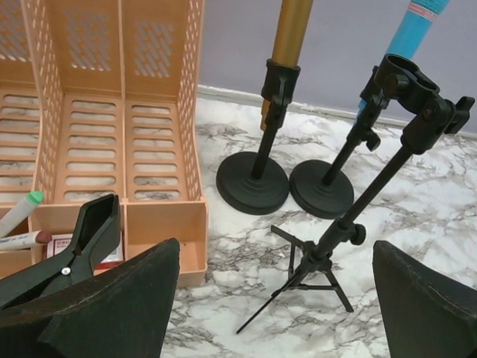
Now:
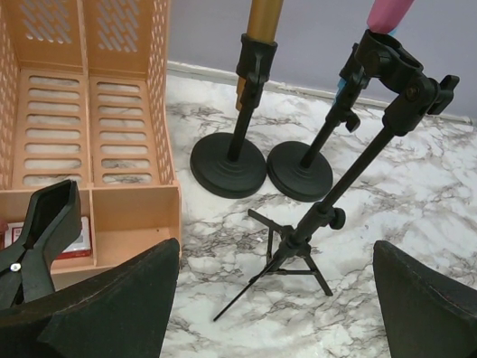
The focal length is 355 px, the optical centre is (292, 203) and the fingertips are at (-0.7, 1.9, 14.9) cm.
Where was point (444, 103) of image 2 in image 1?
[461, 123]
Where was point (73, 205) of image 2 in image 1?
[116, 217]
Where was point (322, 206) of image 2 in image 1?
[342, 222]
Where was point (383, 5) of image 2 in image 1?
[403, 33]
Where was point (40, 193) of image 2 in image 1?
[88, 205]
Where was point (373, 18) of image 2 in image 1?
[393, 44]
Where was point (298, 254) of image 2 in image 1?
[319, 269]
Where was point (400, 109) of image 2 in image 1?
[418, 129]
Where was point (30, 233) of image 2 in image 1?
[78, 241]
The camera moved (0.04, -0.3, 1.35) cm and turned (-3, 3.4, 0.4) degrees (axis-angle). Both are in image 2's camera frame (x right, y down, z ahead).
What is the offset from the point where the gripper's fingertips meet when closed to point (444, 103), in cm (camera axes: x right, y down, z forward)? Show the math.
Same point in image 1: (461, 123)
Lens distortion: small
Without the rotation = (461, 123) rotated by (3, -3.4, -0.4) degrees = (437, 104)
Shift in x = 437 − 444 = -7 px, too small to triangulate
Depth ≈ 23.3 cm
Right of the camera = (x − centre x) × depth ÷ focal length = (444 − 292) × 23.3 ÷ 355 = 10.0 cm
Down from the camera = (y − centre y) × depth ÷ focal length = (103 − 203) × 23.3 ÷ 355 = -6.6 cm
From the fingertips = (right, down, depth) − fingertips = (10.0, -6.6, 23.3) − (-0.7, 1.9, 14.9) = (10.7, -8.5, 8.4) cm
Would the fingertips close on that exact spot? no
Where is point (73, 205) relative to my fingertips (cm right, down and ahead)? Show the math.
Same point in image 1: (116, 217)
Lens distortion: small
Without the rotation = (116, 217) rotated by (3, -3.4, -0.4) degrees = (89, 200)
Shift in x = 89 − 73 = 16 px
Pixels from centre = 89 − 292 = -203 px
Depth = (focal length × move right − pixels from centre × move ahead) ÷ shift = (355 × 0.04 − (-203) × 1.35) ÷ 16 = (14.2 − (-274.05)) ÷ 16 = 288.25 ÷ 16 = 18.0 cm
Right of the camera = (x − centre x) × depth ÷ focal length = (73 − 292) × 18.0 ÷ 355 = -11.1 cm
Down from the camera = (y − centre y) × depth ÷ focal length = (205 − 203) × 18.0 ÷ 355 = 0.1 cm
From the fingertips = (right, down, depth) − fingertips = (-11.1, 0.1, 18.0) − (-0.7, 1.9, 14.9) = (-10.4, -1.8, 3.1) cm
Would the fingertips close on that exact spot? no
